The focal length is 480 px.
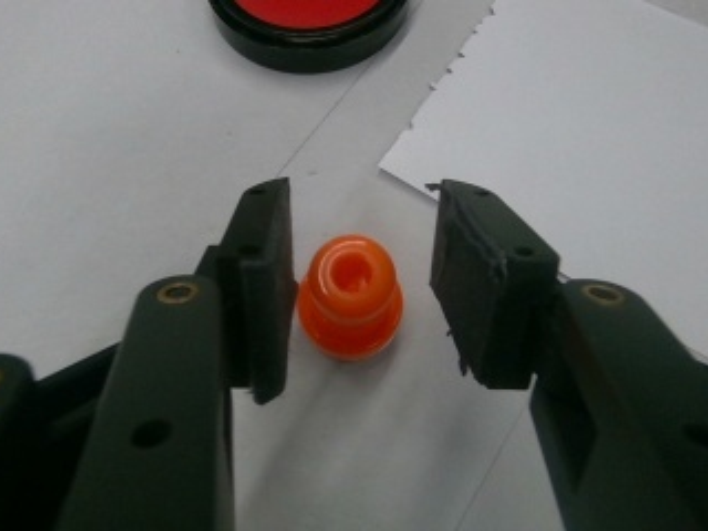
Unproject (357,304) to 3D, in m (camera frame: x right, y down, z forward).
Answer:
(0.001, 0.008, 0.097)

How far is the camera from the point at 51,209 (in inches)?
5.27

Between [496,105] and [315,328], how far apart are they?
0.095 metres

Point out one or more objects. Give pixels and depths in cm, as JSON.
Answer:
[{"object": "white paper", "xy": [627, 144], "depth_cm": 14.8}, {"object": "orange stamp", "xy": [352, 297], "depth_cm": 9.7}]

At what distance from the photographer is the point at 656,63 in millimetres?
159

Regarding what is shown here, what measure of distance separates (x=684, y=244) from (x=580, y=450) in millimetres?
96

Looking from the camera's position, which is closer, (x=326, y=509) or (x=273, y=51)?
(x=326, y=509)

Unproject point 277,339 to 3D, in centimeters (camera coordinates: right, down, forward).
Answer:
(-1.3, 1.3, 8.1)

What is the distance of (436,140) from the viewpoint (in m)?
0.146

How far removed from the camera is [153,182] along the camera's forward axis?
0.452 ft

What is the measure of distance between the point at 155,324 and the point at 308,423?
65 millimetres

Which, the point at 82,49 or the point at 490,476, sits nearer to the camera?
the point at 490,476

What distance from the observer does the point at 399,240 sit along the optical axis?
13.5 centimetres

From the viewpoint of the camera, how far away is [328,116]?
5.82 inches

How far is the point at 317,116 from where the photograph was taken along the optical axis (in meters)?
0.148

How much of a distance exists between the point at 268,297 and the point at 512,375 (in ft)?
0.145

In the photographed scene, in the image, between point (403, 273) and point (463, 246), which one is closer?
point (463, 246)

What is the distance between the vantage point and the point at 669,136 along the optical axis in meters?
0.149
